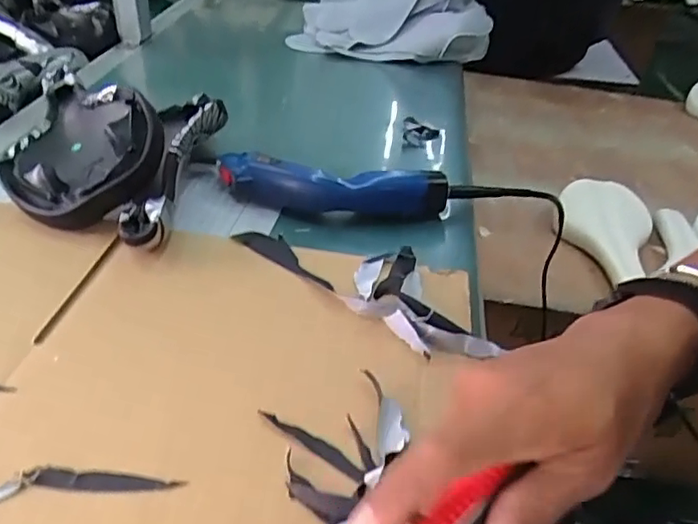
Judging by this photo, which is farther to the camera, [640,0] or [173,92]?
[640,0]

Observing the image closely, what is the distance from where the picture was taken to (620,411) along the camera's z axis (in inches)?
9.32

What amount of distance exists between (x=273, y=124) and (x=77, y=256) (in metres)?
0.728

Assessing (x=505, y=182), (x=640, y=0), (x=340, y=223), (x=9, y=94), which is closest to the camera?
(x=340, y=223)

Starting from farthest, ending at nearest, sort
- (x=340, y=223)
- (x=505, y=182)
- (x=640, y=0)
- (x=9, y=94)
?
(x=640, y=0) > (x=505, y=182) > (x=9, y=94) > (x=340, y=223)

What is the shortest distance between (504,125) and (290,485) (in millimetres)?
1031

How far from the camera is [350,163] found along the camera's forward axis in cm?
125.6

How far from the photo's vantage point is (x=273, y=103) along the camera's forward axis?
3.591 ft

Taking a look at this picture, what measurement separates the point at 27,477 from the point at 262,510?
12.8 centimetres

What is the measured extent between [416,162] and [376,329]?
14.58 inches

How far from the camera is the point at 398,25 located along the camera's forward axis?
0.990 metres

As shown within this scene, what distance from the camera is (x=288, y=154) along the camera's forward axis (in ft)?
4.046

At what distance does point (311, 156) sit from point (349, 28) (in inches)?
10.92

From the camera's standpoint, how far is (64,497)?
0.997 feet

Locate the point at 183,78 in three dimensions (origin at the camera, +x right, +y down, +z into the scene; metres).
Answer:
(-0.298, -0.331, 1.052)

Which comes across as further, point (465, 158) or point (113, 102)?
point (465, 158)

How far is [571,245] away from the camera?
887 mm

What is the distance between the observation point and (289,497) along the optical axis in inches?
12.52

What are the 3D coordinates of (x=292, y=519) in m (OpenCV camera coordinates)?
(-0.029, 0.133, 0.306)

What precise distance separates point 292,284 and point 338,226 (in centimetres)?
12.8

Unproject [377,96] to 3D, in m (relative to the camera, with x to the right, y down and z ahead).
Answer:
(0.051, -0.296, 1.061)

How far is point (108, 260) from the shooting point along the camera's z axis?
18.00 inches

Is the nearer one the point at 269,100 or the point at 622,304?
the point at 622,304
